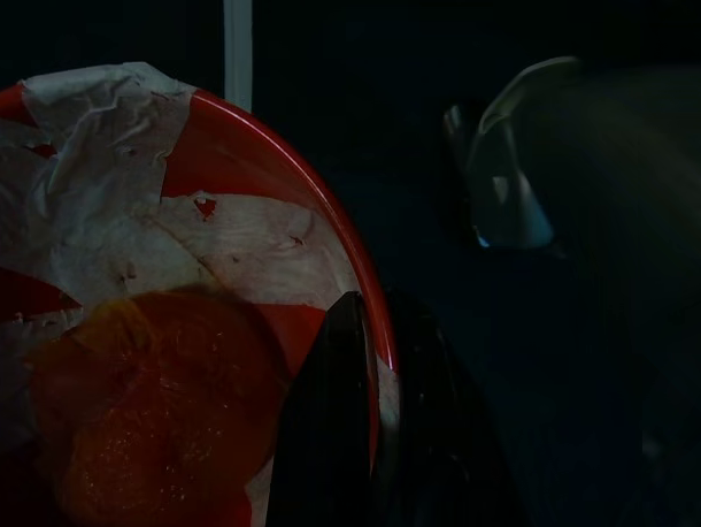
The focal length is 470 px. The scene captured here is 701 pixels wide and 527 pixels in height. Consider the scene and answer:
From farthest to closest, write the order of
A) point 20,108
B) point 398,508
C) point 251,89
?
point 251,89
point 20,108
point 398,508

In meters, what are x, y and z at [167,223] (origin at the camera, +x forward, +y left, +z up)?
(0.137, 0.054, 0.012)

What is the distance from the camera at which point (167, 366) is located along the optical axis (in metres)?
0.127

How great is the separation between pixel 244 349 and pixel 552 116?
17.1 cm

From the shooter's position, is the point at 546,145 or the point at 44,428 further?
the point at 546,145

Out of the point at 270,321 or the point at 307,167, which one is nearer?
the point at 307,167

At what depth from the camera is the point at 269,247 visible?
13.3cm

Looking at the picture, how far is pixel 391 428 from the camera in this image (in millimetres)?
76

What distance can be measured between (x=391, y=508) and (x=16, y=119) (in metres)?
0.104

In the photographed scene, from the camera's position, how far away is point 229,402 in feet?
0.416

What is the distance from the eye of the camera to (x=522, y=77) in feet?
0.930

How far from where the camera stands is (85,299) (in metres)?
0.140

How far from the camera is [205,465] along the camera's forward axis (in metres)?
0.124

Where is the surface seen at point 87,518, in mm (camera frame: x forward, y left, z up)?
(122, 69, -67)

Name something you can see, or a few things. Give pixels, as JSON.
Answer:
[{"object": "red bowl", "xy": [262, 159]}]

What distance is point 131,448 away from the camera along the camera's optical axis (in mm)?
120

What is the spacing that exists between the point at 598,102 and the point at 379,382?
15.9 centimetres

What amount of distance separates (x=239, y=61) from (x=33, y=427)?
0.583m
